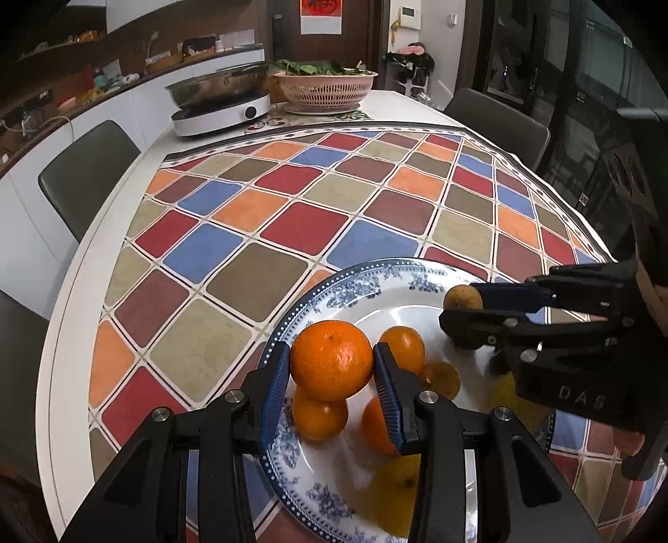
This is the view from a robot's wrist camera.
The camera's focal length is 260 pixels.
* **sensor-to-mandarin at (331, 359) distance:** 10.8 cm
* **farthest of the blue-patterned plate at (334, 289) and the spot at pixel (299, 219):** the spot at pixel (299, 219)
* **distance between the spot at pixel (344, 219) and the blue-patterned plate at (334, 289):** 9.8 cm
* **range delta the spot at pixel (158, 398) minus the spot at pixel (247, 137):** -28.3 cm
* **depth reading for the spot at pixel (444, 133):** 47.6 cm
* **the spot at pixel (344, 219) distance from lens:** 25.7 cm
